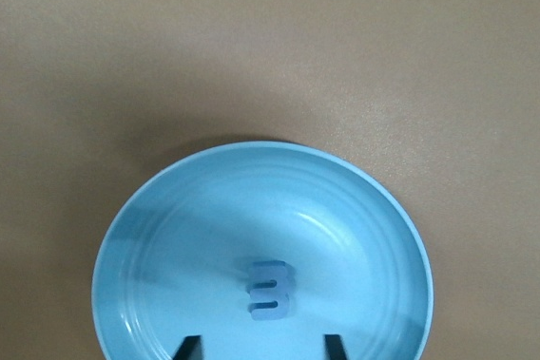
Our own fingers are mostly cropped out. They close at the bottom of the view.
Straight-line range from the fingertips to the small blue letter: six centimetres.
